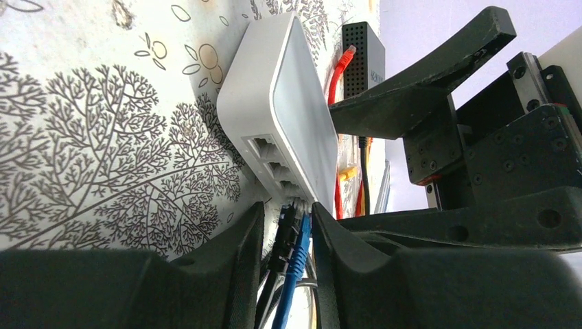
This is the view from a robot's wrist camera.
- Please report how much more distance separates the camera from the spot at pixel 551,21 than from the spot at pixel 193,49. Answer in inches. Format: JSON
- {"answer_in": 16.3}
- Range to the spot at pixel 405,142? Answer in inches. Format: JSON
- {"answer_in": 8.7}
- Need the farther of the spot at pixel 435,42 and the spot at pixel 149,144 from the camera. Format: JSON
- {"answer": "spot at pixel 435,42"}
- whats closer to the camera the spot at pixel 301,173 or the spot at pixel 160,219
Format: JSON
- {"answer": "spot at pixel 160,219"}
